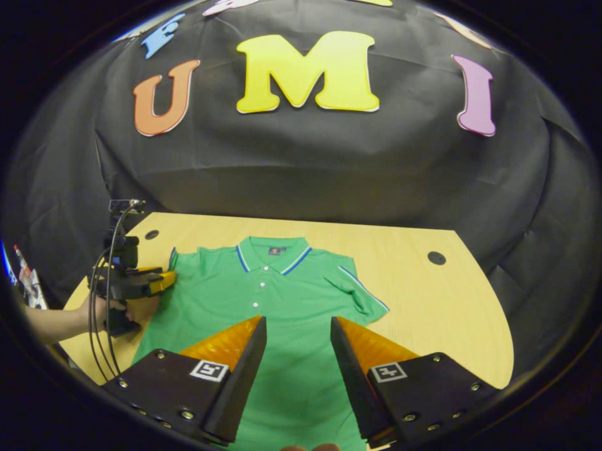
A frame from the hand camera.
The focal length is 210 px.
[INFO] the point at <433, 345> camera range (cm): 23.7
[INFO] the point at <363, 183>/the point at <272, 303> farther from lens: point at <363, 183>
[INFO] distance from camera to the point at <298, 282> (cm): 39.6
